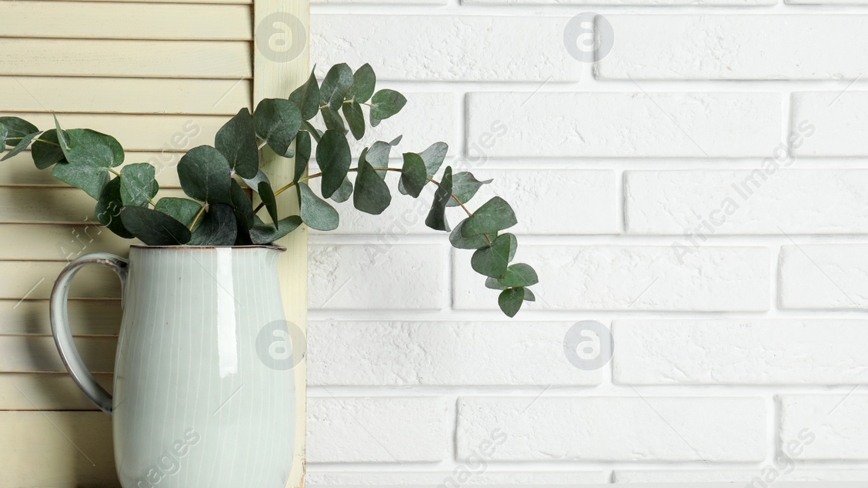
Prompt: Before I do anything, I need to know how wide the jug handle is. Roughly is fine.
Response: 5 cm

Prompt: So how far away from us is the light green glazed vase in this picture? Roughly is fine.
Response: 82 cm

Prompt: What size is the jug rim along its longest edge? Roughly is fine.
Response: 11 cm

